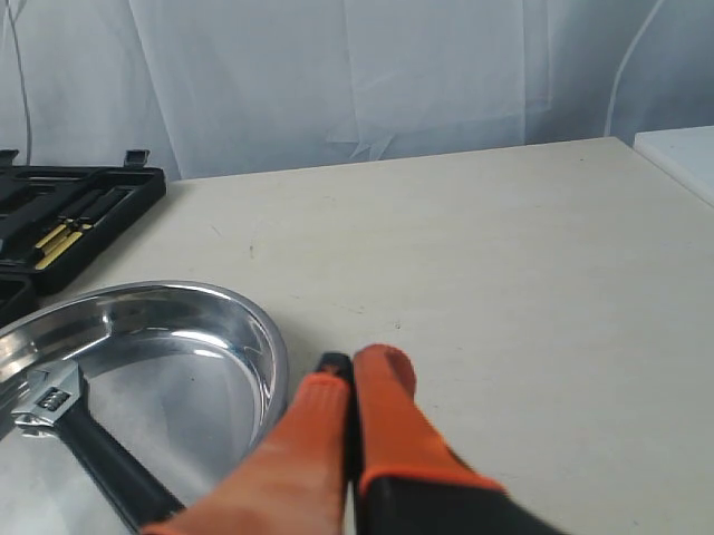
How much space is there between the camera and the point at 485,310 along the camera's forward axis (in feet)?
1.379

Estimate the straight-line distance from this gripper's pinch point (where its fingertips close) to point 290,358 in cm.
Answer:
28.3

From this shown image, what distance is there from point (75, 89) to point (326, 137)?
317 mm

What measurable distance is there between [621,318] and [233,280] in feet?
1.023

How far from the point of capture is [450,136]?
72.5cm

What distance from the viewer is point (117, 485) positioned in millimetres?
310

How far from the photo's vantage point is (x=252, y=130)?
721mm

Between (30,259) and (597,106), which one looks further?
(597,106)

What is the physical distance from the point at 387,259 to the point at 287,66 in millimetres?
318

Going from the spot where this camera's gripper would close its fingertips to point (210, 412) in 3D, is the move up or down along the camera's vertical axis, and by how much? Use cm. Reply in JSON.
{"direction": "down", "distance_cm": 7.7}

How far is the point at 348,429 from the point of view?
0.095m

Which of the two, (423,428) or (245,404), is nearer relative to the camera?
(423,428)

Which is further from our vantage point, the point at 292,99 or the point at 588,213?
the point at 292,99

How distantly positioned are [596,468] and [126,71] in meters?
0.652

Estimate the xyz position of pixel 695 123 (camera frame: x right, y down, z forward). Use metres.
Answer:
(0.442, -0.156, 0.721)

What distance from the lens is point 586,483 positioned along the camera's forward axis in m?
0.294

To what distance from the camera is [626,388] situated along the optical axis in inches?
13.62

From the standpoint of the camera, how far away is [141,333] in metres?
0.424

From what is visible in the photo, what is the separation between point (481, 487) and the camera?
7.0 centimetres

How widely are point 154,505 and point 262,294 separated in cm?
19.5

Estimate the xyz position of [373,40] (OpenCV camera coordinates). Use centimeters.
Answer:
(2.1, -24.4, 66.4)

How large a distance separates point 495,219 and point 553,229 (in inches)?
2.14

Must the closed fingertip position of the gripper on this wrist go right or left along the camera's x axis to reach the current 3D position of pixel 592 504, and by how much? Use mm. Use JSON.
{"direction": "right", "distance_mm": 122}

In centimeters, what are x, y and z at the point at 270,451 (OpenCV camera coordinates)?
(-1.2, 2.9, 7.7)

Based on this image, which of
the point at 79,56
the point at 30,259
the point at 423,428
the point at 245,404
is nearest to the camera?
the point at 423,428

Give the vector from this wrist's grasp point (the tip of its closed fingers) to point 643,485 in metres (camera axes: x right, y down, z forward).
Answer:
(0.151, 0.095, 0.170)

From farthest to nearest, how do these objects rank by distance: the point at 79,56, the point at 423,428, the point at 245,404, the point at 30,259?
the point at 79,56 → the point at 30,259 → the point at 245,404 → the point at 423,428
